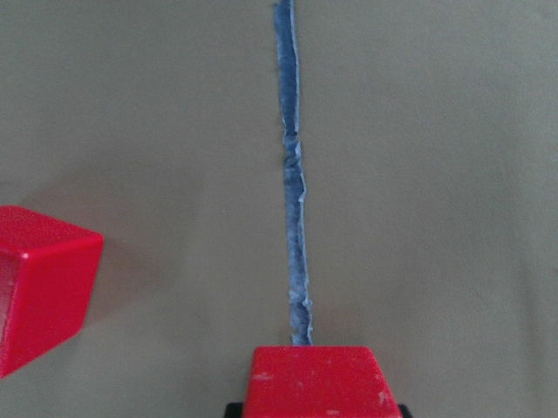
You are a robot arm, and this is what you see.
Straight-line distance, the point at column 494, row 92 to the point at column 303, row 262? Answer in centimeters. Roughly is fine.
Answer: around 10 centimeters
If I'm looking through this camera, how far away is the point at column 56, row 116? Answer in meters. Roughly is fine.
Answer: around 0.19 meters
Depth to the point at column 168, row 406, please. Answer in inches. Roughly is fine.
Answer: around 7 inches
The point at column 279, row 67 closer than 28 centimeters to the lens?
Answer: yep
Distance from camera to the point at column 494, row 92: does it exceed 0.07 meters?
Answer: yep
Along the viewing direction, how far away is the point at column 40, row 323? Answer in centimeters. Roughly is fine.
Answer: around 16 centimeters
